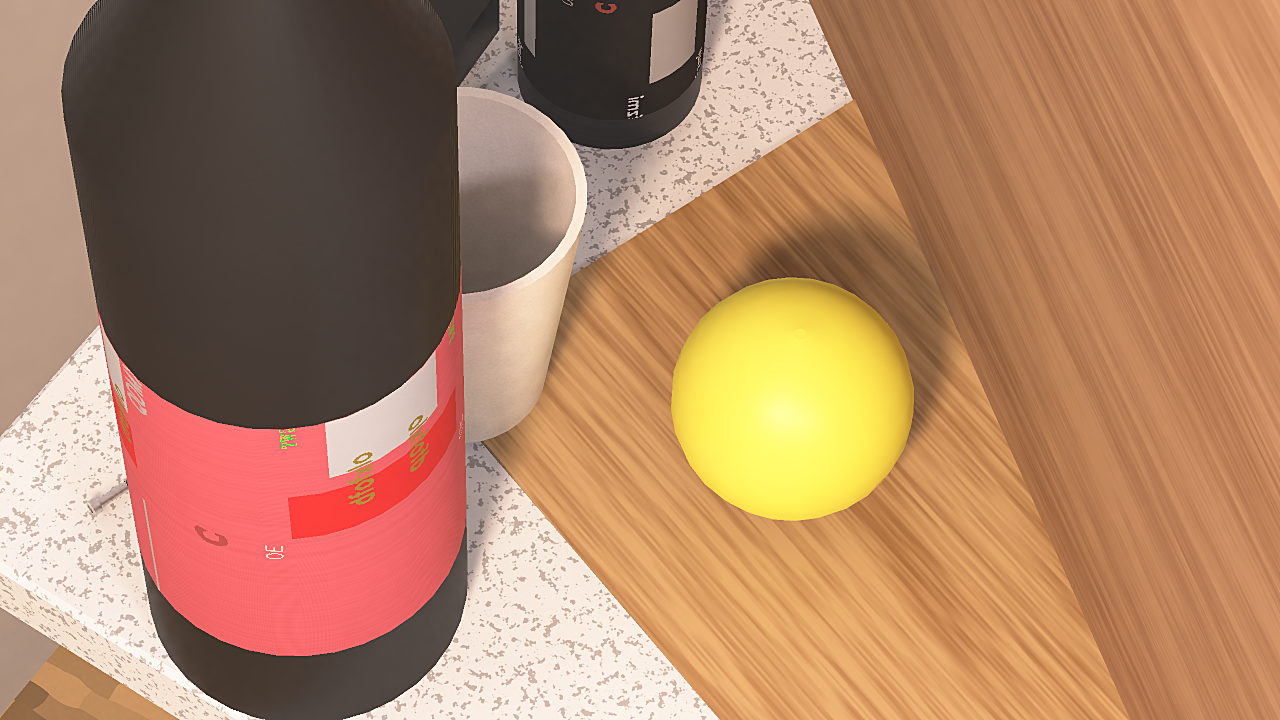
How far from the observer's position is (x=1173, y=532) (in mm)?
935

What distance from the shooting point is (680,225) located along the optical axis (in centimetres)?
109.3

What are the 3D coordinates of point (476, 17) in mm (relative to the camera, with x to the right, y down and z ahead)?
(-49, -102, 1108)

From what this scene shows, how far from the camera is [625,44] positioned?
3.495ft

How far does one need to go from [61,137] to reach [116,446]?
0.531 m

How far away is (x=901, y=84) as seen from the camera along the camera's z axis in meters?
1.067

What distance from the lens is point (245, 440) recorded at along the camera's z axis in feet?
2.885

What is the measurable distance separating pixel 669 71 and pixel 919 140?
0.077 m

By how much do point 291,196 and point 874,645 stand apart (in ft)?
0.926

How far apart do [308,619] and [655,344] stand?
0.162 m

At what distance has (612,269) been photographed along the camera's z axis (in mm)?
1084

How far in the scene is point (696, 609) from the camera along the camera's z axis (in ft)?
3.365

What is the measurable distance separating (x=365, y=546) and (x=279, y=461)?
0.054 m

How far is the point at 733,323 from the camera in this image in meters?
1.003

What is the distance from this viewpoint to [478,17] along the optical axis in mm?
1108

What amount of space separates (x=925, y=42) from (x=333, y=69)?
280 mm

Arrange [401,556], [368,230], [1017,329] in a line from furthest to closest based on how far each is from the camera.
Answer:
1. [1017,329]
2. [401,556]
3. [368,230]

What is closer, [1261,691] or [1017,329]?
[1261,691]

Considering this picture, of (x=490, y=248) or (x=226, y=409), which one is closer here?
(x=226, y=409)

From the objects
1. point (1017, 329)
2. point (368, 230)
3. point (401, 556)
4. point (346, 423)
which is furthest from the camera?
point (1017, 329)

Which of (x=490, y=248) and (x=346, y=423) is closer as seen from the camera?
(x=346, y=423)

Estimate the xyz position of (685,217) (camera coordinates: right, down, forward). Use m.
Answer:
(0.013, -0.042, 1.095)

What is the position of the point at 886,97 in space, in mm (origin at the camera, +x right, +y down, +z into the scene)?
(72, -76, 1085)
